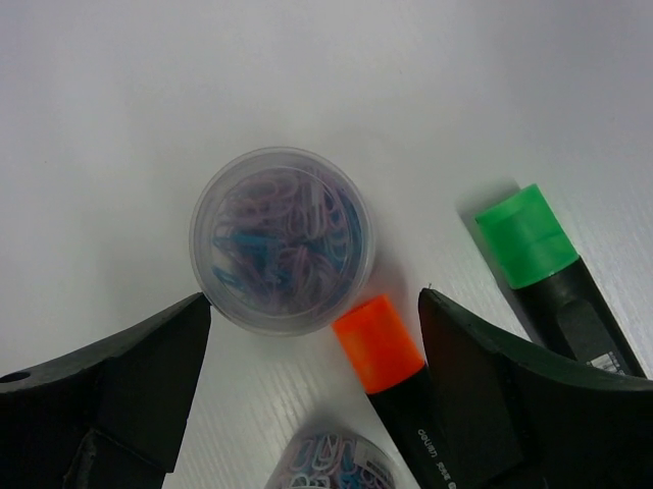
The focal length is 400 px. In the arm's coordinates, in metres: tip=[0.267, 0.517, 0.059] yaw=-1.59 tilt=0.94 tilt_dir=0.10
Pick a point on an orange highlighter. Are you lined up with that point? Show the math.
Orange highlighter: pixel (386, 359)
Going straight down, the gripper lands at: (314, 299)
Offset right in the picture ≈ 0.025 m
Offset up in the picture ≈ -0.025 m
Picture right, in the arm's axes = (cos(yaw), sin(yaw)) = (cos(-1.59), sin(-1.59)) = (-0.019, -1.000)
Picture up, in the arm's axes = (-sin(yaw), cos(yaw)) = (1.000, -0.019)
Move = offset right × picture right + offset up × picture up = 0.025 × (-0.019, -1.000) + (-0.025) × (1.000, -0.019) = (-0.025, -0.025) m
Goal = tip + move = (0.267, 0.517) + (-0.025, -0.025) = (0.242, 0.492) m
Distance to move = √((-0.025)² + (-0.025)²) = 0.035 m
Lined up (within 0.02 m)? 0.035 ≥ 0.02, so no
